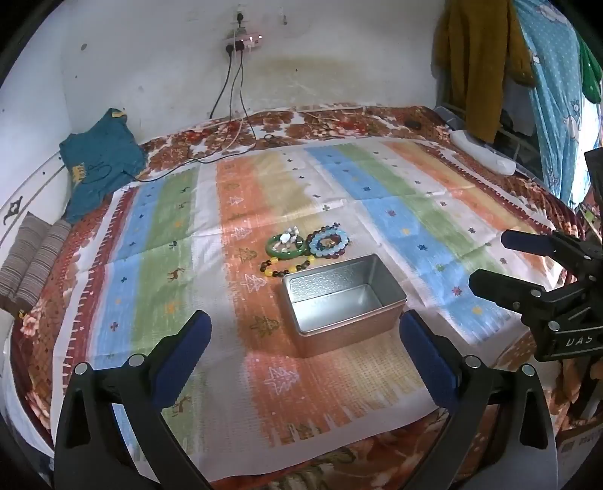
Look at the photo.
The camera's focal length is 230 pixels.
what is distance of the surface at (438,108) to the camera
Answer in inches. around 42.4 inches
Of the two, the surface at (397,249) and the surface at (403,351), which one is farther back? the surface at (397,249)
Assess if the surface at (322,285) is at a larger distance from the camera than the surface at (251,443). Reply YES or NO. YES
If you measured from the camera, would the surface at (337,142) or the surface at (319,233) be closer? the surface at (319,233)
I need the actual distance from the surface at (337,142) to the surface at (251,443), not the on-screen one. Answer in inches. around 37.1 inches
